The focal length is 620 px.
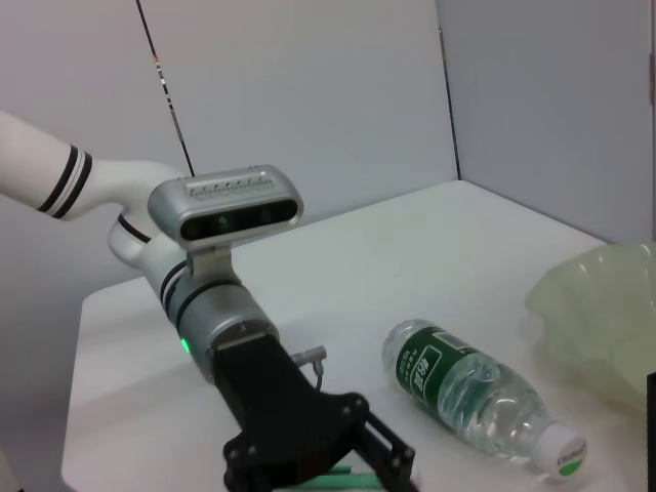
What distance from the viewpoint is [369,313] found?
66.8 centimetres

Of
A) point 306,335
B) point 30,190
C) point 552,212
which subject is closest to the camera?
point 30,190

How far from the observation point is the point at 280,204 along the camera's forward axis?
40.4 cm

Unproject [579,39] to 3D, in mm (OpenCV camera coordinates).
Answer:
(251, -213, 642)

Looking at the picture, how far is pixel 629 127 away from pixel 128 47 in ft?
1.957

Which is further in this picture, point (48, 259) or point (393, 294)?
point (48, 259)

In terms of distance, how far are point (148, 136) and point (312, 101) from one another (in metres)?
0.233

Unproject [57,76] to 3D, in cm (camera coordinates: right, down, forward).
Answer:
(-34.6, -21.4, 78.4)

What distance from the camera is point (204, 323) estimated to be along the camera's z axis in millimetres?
423

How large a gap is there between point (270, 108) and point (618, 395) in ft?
1.966

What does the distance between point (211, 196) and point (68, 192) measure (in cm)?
18.5

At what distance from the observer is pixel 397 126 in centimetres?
94.3

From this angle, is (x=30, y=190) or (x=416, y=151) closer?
(x=30, y=190)

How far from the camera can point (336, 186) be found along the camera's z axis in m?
0.954

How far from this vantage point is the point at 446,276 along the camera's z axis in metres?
0.710

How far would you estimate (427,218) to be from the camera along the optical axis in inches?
34.63

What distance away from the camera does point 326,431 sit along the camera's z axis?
341mm

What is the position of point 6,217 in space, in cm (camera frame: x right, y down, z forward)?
(-43.1, -3.9, 82.4)

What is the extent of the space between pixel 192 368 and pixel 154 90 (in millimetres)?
393

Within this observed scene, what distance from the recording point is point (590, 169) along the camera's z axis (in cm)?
69.4

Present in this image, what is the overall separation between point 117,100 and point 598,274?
61.8cm

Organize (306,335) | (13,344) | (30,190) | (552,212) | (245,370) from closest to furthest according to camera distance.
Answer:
(245,370) < (30,190) < (306,335) < (552,212) < (13,344)
